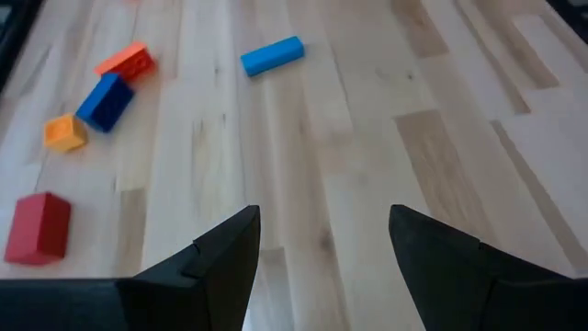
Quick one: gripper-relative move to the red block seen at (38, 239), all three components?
0.237m left; 0.091m down; 0.124m forward.
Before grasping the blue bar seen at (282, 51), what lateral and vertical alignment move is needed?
0.028m left; 0.065m up.
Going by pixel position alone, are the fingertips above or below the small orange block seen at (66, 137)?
Below.
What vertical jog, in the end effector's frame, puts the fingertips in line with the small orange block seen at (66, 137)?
0.023m down.
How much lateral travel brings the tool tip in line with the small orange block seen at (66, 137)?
0.263m left.
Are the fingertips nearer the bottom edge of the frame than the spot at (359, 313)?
No.
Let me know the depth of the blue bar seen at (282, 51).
0.358m.
